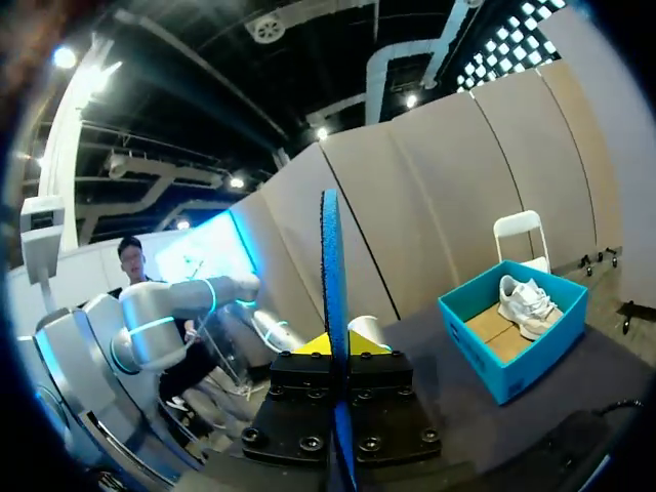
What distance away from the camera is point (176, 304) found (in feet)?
1.216

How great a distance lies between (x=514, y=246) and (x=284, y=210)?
81.97 inches

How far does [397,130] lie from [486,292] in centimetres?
150.1

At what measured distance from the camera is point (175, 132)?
9.178 feet

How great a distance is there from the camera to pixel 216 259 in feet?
6.004

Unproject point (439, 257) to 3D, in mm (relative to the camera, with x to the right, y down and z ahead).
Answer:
(824, 49, 1716)

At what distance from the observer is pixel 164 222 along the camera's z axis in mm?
3779

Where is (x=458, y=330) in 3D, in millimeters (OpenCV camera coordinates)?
(305, 207, 483)

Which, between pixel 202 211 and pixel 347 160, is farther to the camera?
pixel 202 211

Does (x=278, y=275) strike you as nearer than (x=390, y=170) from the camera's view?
No

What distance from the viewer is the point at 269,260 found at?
6.586 feet

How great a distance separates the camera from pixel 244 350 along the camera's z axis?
228.5 centimetres

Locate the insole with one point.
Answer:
(330,309)

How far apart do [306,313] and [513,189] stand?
2.271 m

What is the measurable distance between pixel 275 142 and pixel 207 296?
5.315 meters

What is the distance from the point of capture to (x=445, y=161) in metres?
1.513

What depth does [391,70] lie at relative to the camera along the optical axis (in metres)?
3.780

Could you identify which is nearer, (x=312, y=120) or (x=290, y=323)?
(x=290, y=323)
